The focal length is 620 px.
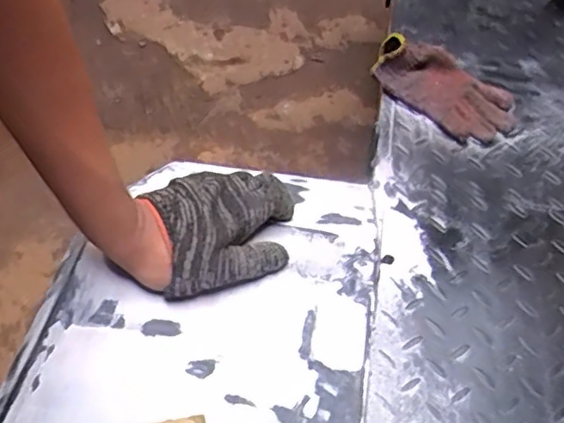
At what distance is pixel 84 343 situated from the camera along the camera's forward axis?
1.456ft

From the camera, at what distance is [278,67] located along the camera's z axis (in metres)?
1.726

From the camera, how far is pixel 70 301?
1.518ft

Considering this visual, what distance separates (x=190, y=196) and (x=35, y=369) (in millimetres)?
166

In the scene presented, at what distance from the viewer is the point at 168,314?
0.461 meters

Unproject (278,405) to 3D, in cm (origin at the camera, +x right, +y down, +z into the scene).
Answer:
(-0.2, 13.1, 41.8)

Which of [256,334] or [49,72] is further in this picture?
[256,334]

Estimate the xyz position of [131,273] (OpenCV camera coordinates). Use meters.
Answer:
(-0.111, 0.046, 0.459)

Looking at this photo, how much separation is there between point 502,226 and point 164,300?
1.273 feet

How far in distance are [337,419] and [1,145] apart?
129.7 cm

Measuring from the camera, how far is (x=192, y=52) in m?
1.736

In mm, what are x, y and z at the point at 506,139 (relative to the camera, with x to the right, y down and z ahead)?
(280, -89, 763)

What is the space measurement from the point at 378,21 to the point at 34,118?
5.111 ft

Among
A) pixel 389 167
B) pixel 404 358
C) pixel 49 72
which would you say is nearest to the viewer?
pixel 49 72

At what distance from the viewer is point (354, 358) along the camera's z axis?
0.439m

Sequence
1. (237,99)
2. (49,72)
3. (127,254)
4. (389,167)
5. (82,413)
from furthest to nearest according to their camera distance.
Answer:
(237,99) → (389,167) → (127,254) → (82,413) → (49,72)

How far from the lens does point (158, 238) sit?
452mm

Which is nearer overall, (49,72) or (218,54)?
(49,72)

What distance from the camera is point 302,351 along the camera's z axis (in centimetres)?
44.5

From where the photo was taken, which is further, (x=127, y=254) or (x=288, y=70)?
(x=288, y=70)

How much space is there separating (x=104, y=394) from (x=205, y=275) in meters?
0.104

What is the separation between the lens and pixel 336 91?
5.478 ft

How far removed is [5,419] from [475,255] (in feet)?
1.495
